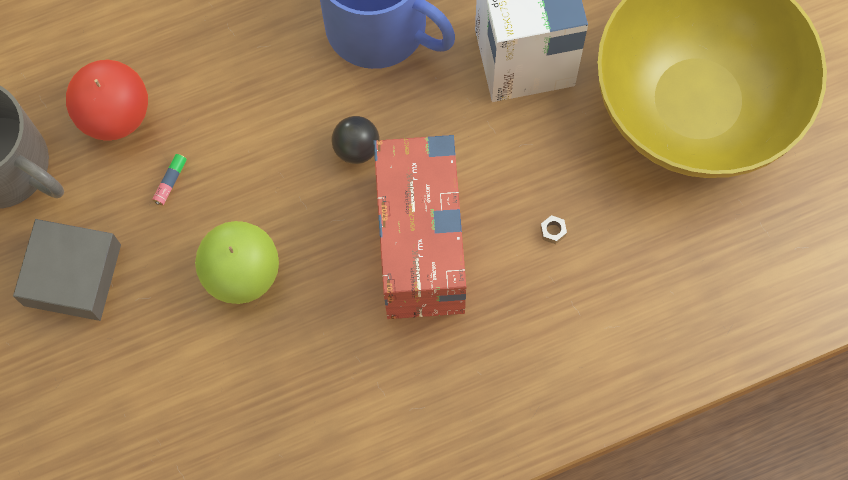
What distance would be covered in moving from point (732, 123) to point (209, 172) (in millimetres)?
440

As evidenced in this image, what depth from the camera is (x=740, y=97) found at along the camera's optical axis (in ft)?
4.104

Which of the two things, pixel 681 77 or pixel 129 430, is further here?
pixel 681 77

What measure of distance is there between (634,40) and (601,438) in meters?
0.334

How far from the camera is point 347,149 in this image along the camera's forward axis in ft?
3.971

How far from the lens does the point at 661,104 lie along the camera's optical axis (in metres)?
1.250

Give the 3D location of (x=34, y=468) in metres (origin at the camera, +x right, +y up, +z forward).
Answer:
(-0.307, -0.180, 1.171)

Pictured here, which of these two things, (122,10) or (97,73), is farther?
(122,10)

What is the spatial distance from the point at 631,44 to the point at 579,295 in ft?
0.713

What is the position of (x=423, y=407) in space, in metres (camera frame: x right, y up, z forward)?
(0.000, -0.133, 1.181)

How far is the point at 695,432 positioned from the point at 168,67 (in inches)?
37.29

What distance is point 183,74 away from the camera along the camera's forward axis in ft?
4.160

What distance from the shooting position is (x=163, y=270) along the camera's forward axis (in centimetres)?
121.7

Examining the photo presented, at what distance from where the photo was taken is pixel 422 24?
1.250 metres

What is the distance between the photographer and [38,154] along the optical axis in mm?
1216

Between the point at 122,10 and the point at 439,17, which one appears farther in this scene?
the point at 122,10

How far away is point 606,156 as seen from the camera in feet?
4.073
